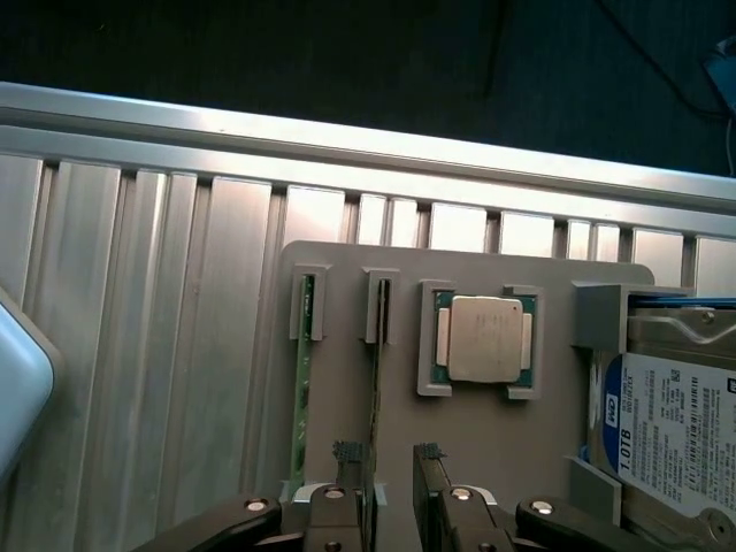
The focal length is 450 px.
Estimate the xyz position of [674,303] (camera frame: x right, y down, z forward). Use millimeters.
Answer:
(136, 10, 198)

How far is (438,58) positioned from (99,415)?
3.873 ft

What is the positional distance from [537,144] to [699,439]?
1.132m

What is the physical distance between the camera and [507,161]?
258 millimetres

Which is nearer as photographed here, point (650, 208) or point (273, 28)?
point (650, 208)

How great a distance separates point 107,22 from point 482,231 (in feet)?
4.093

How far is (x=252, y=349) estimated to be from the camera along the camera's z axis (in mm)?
242

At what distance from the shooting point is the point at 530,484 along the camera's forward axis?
0.796 ft

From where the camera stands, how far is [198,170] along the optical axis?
243 millimetres

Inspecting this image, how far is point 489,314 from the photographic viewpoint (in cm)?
23.0

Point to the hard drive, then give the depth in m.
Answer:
(673, 424), 0.182 m

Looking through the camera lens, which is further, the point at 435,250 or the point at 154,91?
the point at 154,91

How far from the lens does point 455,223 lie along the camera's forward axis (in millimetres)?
254

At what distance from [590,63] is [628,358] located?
1270 millimetres

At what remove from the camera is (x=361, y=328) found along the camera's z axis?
23.9 centimetres

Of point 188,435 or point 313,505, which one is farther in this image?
point 188,435

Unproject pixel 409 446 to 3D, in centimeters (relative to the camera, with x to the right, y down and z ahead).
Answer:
(2.3, 8.7, 23.7)

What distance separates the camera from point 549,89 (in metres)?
1.188
